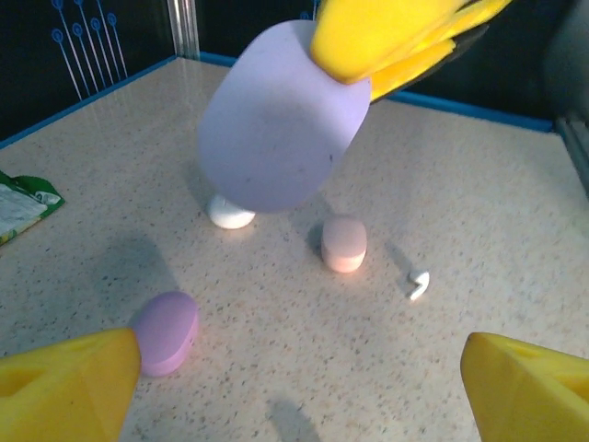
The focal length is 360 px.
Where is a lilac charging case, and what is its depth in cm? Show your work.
Location: (164, 326)
Edge pixels: (159, 295), (176, 368)
Size in the image = sqrt((176 - 159)^2 + (368 - 295)^2) = 75 px
Real size: about 5.5 cm
Distance = focal length * real size / size in the image = 360 * 5.5 / 75 = 26.4 cm
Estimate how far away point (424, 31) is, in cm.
9.3
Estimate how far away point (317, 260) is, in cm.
33.7
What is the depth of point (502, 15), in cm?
55.4
